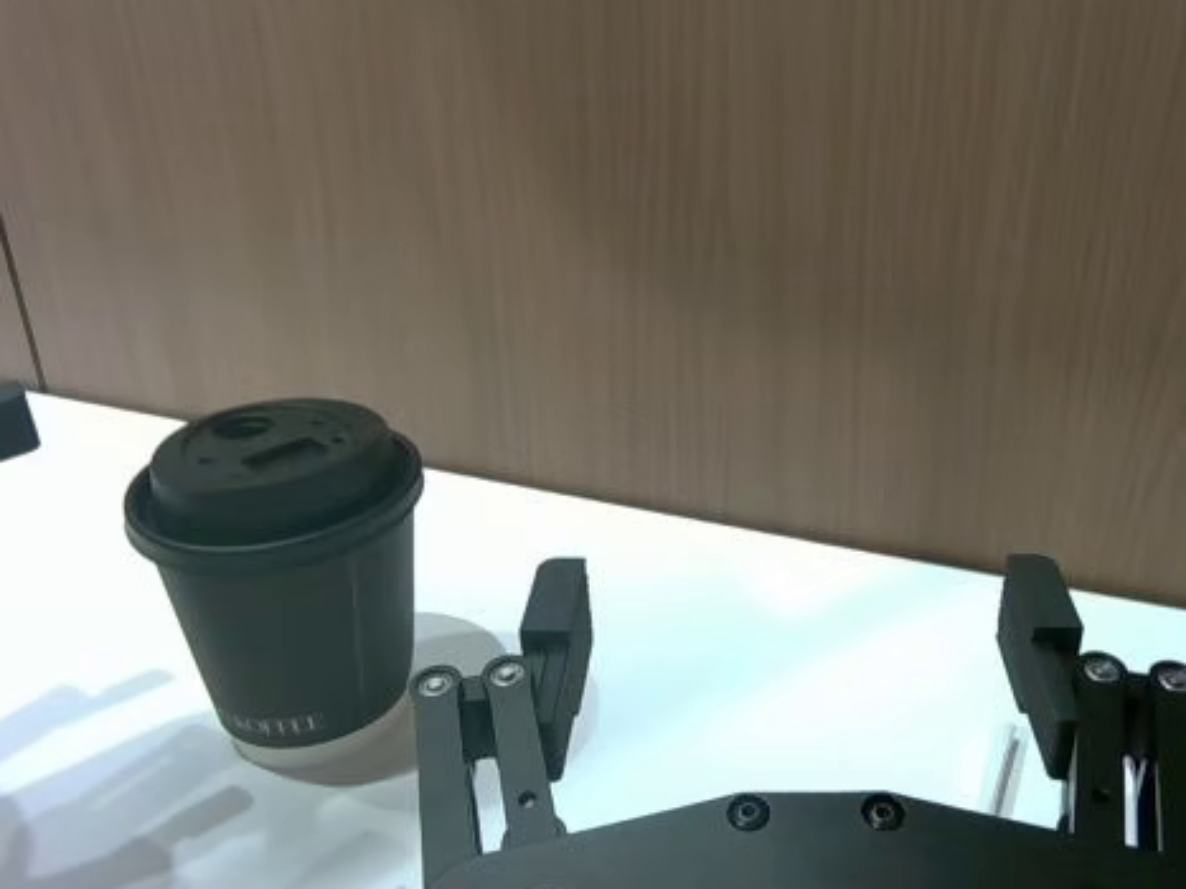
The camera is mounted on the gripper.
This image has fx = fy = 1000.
The cup located at (267, 514) — how long is it?
Answer:
Around 4.9 in, longest side.
What does the cup located at (267, 514) measure across?
Answer:
That'd be about 3.0 in.
